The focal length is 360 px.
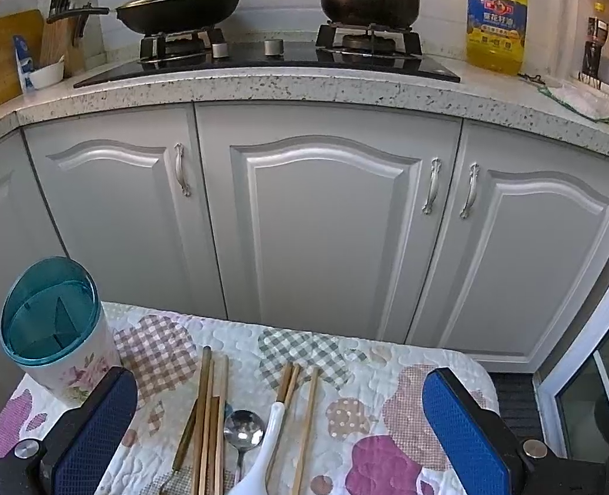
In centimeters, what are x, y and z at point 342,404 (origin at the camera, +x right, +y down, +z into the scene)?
(4.2, 16.5, 35.8)

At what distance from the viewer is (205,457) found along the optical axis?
298 millimetres

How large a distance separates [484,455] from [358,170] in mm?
562

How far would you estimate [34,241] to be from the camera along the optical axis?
708 millimetres

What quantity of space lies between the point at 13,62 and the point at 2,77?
63 mm

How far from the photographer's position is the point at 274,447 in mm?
311

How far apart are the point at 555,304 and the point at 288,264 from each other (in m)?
0.65

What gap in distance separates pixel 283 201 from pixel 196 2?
1.625 ft

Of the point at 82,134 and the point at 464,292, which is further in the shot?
the point at 464,292

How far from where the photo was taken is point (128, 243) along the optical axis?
2.545ft

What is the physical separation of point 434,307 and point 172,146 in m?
0.64

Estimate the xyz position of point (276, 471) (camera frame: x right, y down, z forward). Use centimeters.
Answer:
(-2.3, 21.2, 29.7)

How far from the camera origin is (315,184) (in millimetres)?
628

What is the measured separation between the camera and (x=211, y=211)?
2.270ft

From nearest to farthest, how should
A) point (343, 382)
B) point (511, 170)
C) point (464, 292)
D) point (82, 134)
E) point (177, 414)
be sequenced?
point (177, 414) → point (343, 382) → point (511, 170) → point (82, 134) → point (464, 292)

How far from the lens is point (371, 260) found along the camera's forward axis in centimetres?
71.2

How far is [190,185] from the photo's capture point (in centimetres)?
65.7

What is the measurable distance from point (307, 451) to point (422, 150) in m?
0.47

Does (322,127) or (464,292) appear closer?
(322,127)

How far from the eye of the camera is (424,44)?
2.933 feet

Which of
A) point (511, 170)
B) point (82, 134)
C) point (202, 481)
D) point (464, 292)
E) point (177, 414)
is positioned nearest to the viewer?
point (202, 481)

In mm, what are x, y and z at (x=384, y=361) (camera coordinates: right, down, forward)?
(94, 132, 401)

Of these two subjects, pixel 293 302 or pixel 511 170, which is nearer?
pixel 511 170
